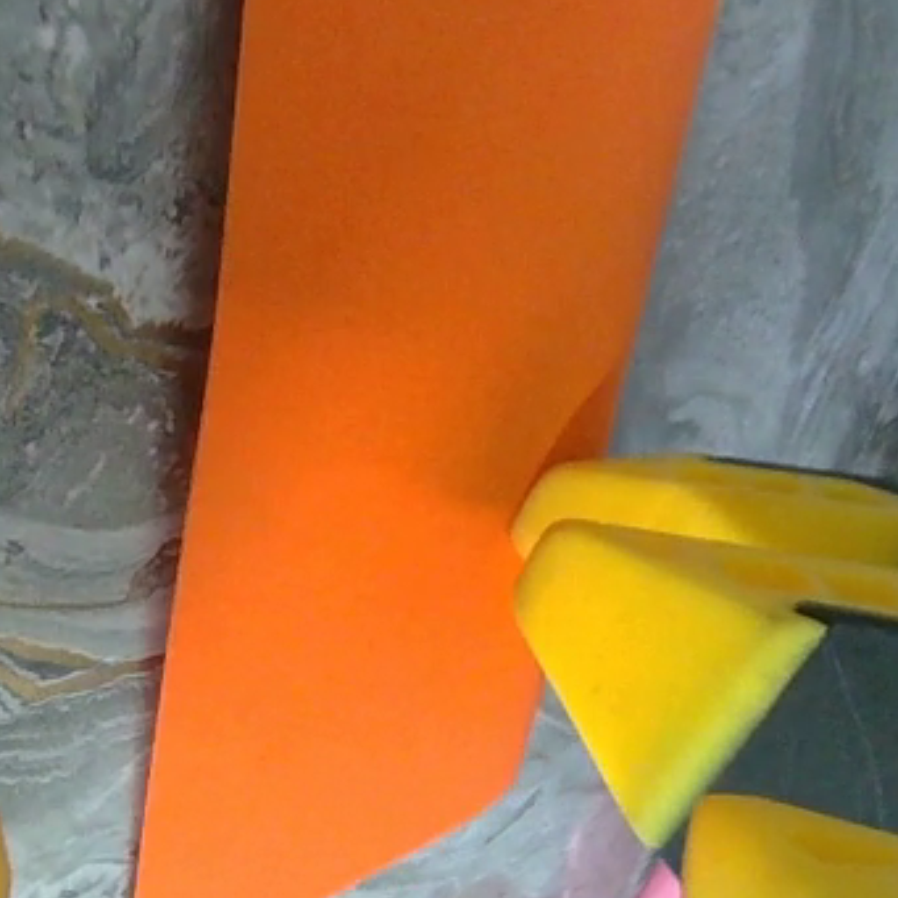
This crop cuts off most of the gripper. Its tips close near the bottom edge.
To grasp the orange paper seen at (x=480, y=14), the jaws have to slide right.
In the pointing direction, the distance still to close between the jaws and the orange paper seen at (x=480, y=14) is 7 cm.
